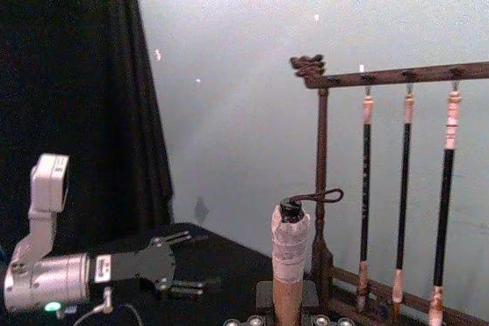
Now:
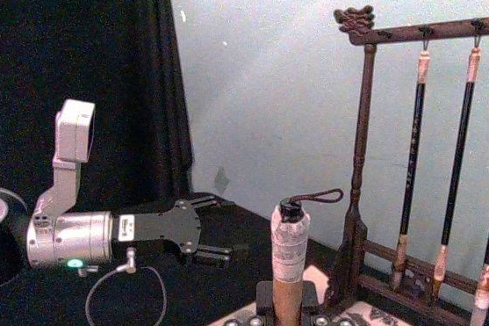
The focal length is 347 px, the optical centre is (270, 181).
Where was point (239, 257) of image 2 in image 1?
[212, 289]
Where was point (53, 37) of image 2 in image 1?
[30, 81]
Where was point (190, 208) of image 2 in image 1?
[165, 245]
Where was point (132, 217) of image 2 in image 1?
[108, 257]
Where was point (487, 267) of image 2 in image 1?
[436, 288]
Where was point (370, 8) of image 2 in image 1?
[321, 56]
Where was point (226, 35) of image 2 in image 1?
[199, 73]
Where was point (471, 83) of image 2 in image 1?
[408, 124]
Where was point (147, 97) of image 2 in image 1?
[124, 133]
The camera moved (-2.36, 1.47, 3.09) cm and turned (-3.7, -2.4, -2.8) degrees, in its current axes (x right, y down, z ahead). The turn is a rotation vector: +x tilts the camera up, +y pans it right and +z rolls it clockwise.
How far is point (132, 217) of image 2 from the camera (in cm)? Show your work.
Match in image 1: (108, 257)
Lens distortion: small
Without the rotation = (108, 257) rotated by (3.7, 2.4, 2.8) degrees = (124, 225)
Disparity in x = 124 - 132 = -8 px, too small to triangulate
Estimated depth ~ 40.2 cm
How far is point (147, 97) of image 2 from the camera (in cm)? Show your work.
Match in image 1: (124, 133)
Lens distortion: small
Without the rotation = (124, 133) rotated by (3.7, 2.4, 2.8) degrees = (142, 104)
Disparity in y = 104 - 97 = 7 px, too small to triangulate
Estimated depth ~ 93.2 cm
